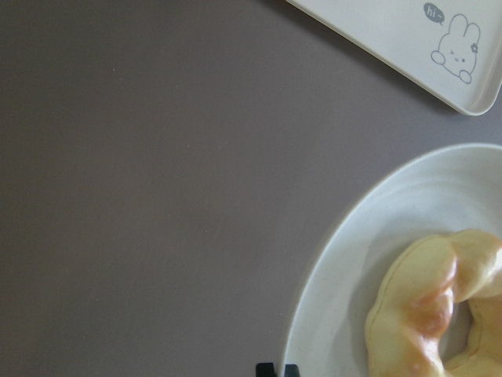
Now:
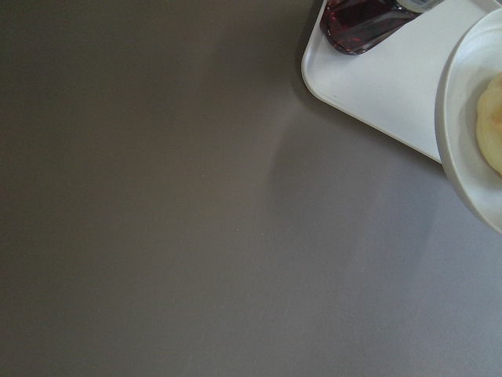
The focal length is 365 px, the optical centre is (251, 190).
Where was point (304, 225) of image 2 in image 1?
[239, 139]
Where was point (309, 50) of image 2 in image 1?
out of view
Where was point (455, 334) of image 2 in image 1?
hidden
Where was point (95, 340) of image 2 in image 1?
out of view
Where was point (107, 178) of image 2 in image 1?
out of view
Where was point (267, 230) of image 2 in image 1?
[193, 142]
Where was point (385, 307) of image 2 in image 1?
hidden
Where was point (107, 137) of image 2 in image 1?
out of view
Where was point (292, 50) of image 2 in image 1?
out of view
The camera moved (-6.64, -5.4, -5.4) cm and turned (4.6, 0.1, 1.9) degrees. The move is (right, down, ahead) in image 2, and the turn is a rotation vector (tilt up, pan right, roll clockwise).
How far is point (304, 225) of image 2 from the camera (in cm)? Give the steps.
Match in image 1: (239, 139)
Lens distortion: small
Without the rotation = (239, 139) rotated by (-4.6, -0.1, -1.9) degrees = (237, 169)
Shift in x = 237 - 304 = -67 px
Pixels from centre = 237 - 251 = -14 px
Depth = (focal length * move right - pixels from centre * move ahead) / shift = (365 * (-6.64) - (-14) * (-5.4)) / (-67) = (-2423.6 - 75.6) / (-67) = -2499.2 / (-67) = 37.3 cm
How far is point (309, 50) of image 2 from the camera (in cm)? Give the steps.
Match in image 1: out of view, so can't triangulate
Depth ~ 37.4 cm
